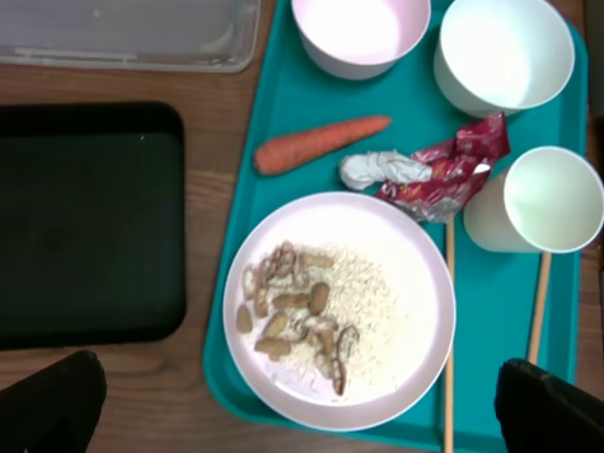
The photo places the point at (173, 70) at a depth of 37.4 centimeters.
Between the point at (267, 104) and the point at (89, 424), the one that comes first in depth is the point at (89, 424).
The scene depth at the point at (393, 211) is 34.0 centimeters.
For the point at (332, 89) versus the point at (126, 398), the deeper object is the point at (332, 89).
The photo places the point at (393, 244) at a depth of 34.7 centimeters.
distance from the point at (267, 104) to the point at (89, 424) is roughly 31.9 centimeters
